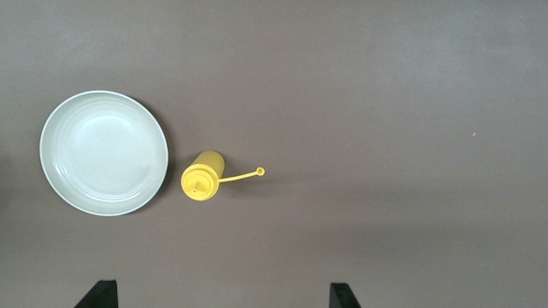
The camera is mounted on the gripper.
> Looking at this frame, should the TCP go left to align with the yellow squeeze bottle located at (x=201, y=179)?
yes
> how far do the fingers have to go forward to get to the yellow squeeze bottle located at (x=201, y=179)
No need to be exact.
28 cm
